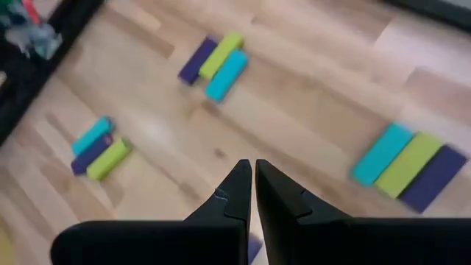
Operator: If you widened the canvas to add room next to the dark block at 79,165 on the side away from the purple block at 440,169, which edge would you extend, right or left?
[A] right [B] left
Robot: B
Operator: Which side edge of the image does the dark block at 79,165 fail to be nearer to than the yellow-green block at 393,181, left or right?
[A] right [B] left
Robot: A
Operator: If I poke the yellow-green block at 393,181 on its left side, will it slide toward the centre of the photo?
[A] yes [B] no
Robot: B
